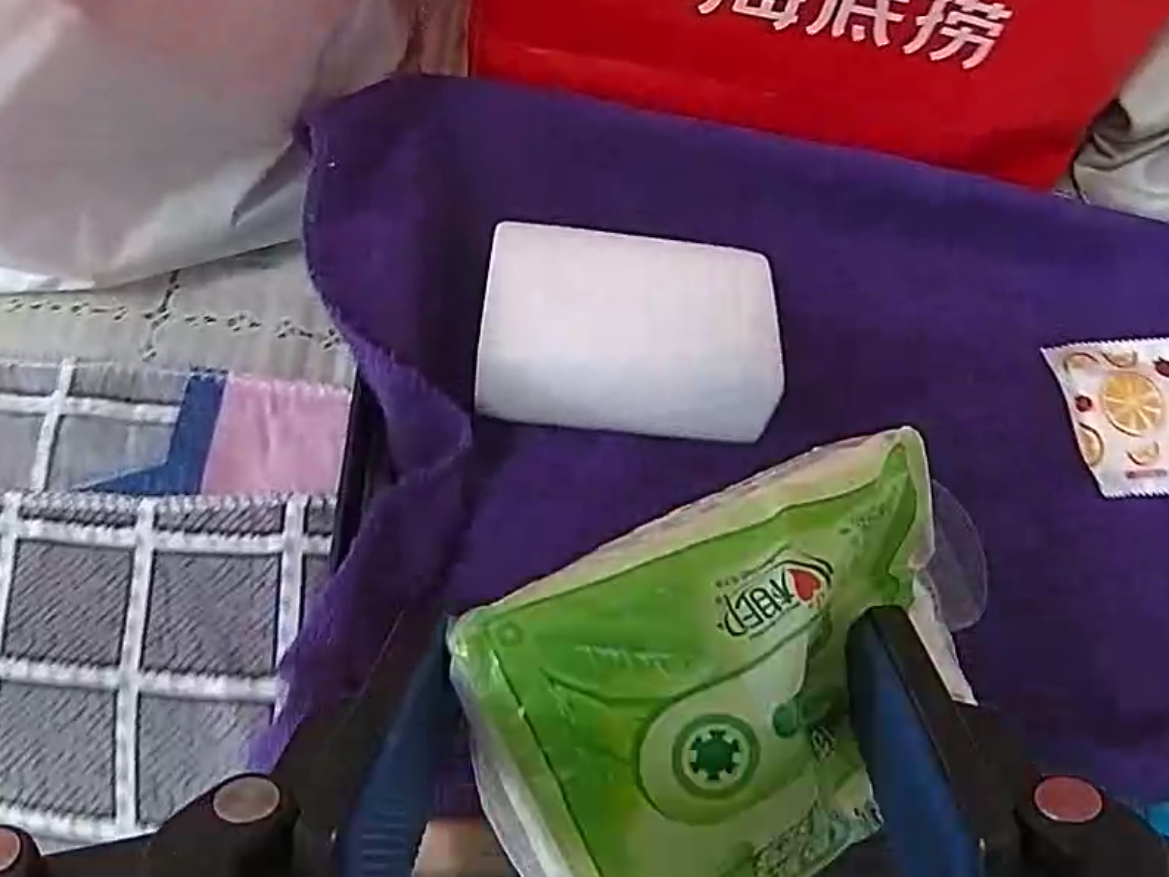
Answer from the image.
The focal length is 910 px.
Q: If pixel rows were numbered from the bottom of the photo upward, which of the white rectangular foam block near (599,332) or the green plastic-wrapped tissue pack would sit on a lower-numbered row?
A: the green plastic-wrapped tissue pack
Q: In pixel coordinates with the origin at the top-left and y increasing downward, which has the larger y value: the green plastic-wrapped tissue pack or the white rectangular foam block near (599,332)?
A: the green plastic-wrapped tissue pack
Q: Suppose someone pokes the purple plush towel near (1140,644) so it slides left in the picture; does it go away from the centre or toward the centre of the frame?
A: toward the centre
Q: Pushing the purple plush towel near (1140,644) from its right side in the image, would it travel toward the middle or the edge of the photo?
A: the middle
